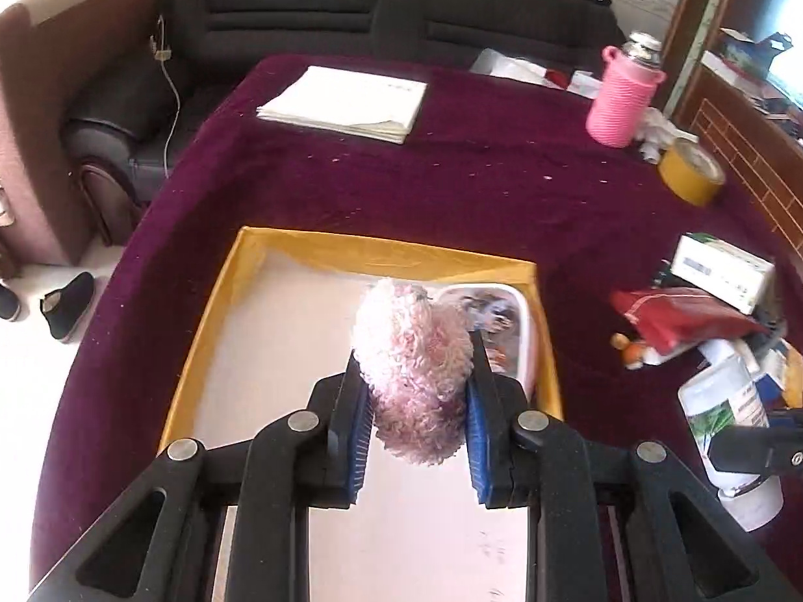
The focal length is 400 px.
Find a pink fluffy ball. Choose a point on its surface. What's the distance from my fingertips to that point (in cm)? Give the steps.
Where the fingertips would meet: at (412, 349), depth ≈ 13.1 cm
Pink fluffy ball: at (413, 349), depth ≈ 10.0 cm
Forward = object depth - fingertip depth = 10.0 - 13.1 = -3.1 cm
Right of the fingertips ≈ 0.0 cm
Down from the fingertips ≈ -0.8 cm
Total distance = sqrt(forward^2 + right^2 + down^2) = sqrt((-3.1)^2 + 0.0^2 + (-0.8)^2) = 3.2 cm
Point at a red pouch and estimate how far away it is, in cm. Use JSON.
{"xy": [677, 317], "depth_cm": 27.1}
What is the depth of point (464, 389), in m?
0.098
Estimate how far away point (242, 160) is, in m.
0.382
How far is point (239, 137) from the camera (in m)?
0.406
